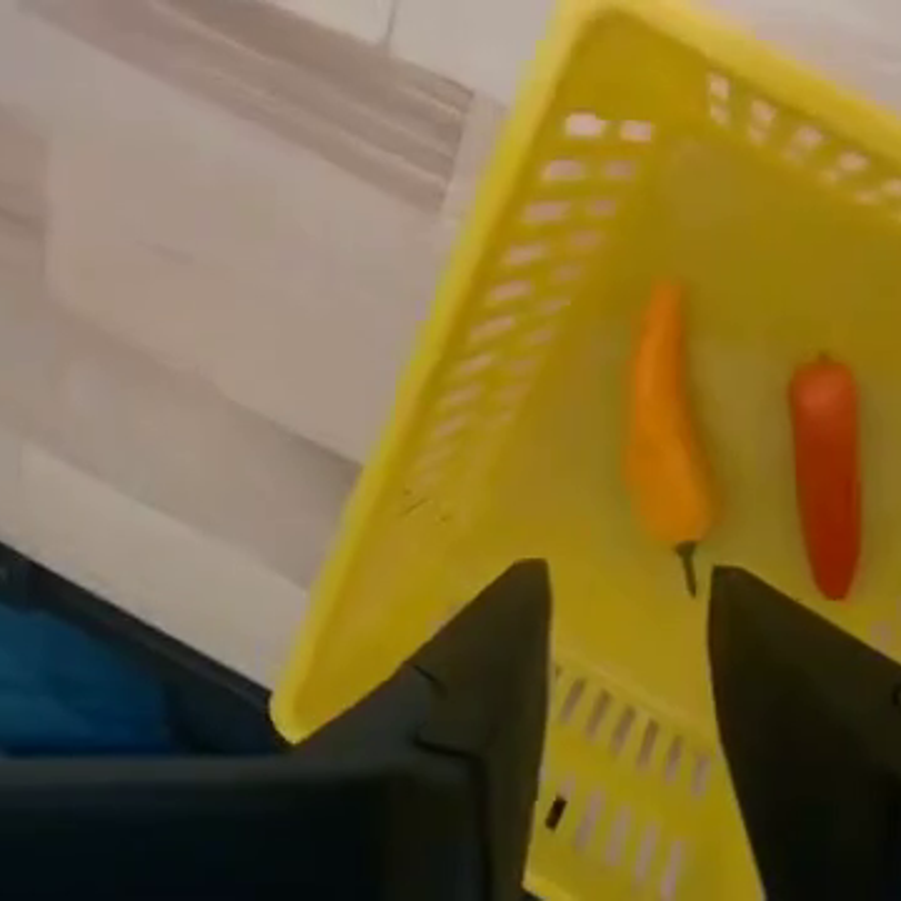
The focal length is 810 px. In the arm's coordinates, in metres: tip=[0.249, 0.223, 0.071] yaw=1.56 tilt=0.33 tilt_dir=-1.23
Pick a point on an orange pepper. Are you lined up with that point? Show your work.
Orange pepper: at (664, 431)
Going straight down, the gripper lands at: (715, 397)
Gap right in the image ~ -0.009 m
Gap up in the image ~ -0.005 m
Image right, in the arm's axes = (cos(yaw), sin(yaw)) = (cos(1.56), sin(1.56)) = (0.011, 1.000)
Image up, in the arm's axes = (-sin(yaw), cos(yaw)) = (-1.000, 0.011)
Move = gap right * image right + gap up * image up = -0.009 * (0.011, 1.000) + (-0.005) * (-1.000, 0.011) = (0.005, -0.009) m
New position = tip + move = (0.249, 0.223) + (0.005, -0.009) = (0.254, 0.214) m
Length of the move = sqrt(0.005**2 + (-0.009)**2) = 0.010 m
Lined up (within 0.02 m)? 0.010 < 0.02, so yes
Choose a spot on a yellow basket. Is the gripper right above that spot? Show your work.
Yellow basket: at (506, 326)
Going straight down, the gripper lands at: (715, 397)
Gap right in the image ~ -0.033 m
Gap up in the image ~ 0.022 m
Image right, in the arm's axes = (cos(yaw), sin(yaw)) = (cos(1.56), sin(1.56)) = (0.011, 1.000)
Image up, in the arm's axes = (-sin(yaw), cos(yaw)) = (-1.000, 0.011)
Move = gap right * image right + gap up * image up = -0.033 * (0.011, 1.000) + 0.022 * (-1.000, 0.011) = (-0.022, -0.033) m
New position = tip + move = (0.249, 0.223) + (-0.022, -0.033) = (0.227, 0.190) m
Length of the move = sqrt((-0.022)**2 + (-0.033)**2) = 0.040 m
Lined up (within 0.02 m)? 0.040 >= 0.02, so no
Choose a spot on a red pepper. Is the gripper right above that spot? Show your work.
Red pepper: at (827, 471)
Going straight down, the gripper lands at: (715, 397)
Gap right in the image ~ 0.024 m
Gap up in the image ~ -0.009 m
Image right, in the arm's axes = (cos(yaw), sin(yaw)) = (cos(1.56), sin(1.56)) = (0.011, 1.000)
Image up, in the arm's axes = (-sin(yaw), cos(yaw)) = (-1.000, 0.011)
Move = gap right * image right + gap up * image up = 0.024 * (0.011, 1.000) + (-0.009) * (-1.000, 0.011) = (0.009, 0.024) m
New position = tip + move = (0.249, 0.223) + (0.009, 0.024) = (0.258, 0.247) m
Length of the move = sqrt(0.009**2 + 0.024**2) = 0.026 m
Lined up (within 0.02 m)? 0.026 >= 0.02, so no
